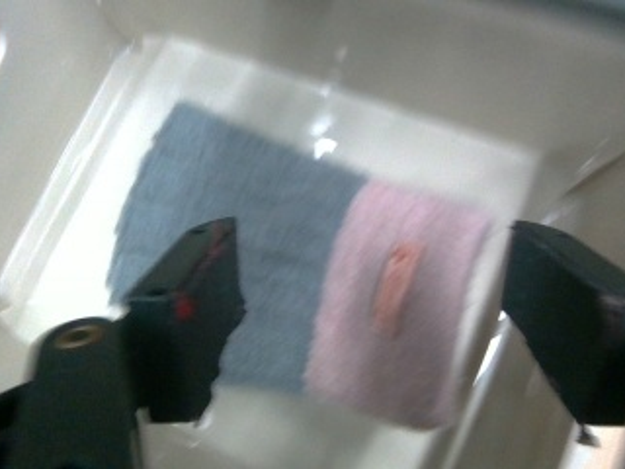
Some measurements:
[request] Distance of the point at (206, 319) relative to the point at (125, 213), in millimeters? Number only.
[reply] 130
[request] How far is the point at (125, 213) from me, looking through this camera, in millimeters? Number only.
[reply] 194
[request] What is the direct line distance between the point at (262, 100) and the point at (272, 213), in millimeters? Number only.
[reply] 74
